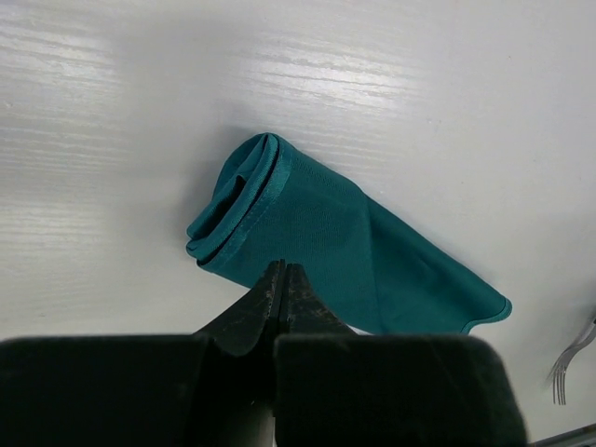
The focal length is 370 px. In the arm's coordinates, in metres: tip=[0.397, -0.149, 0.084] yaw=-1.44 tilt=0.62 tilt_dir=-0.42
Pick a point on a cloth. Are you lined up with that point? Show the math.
Cloth: pixel (277, 207)
Spot straight below the gripper: (258, 230)
Gap right in the picture ≈ 0.012 m
Gap up in the picture ≈ 0.012 m
Picture right, in the arm's axes = (cos(yaw), sin(yaw)) = (cos(-1.44), sin(-1.44)) = (0.130, -0.991)
Picture up, in the arm's axes = (-sin(yaw), cos(yaw)) = (0.991, 0.130)
Move = gap right × picture right + gap up × picture up = 0.012 × (0.130, -0.991) + 0.012 × (0.991, 0.130) = (0.013, -0.010) m
Target = tip + move = (0.397, -0.149) + (0.013, -0.010) = (0.410, -0.159) m
Distance to move = √(0.013² + (-0.010)²) = 0.016 m
Lined up (within 0.02 m)? 0.016 < 0.02, so yes
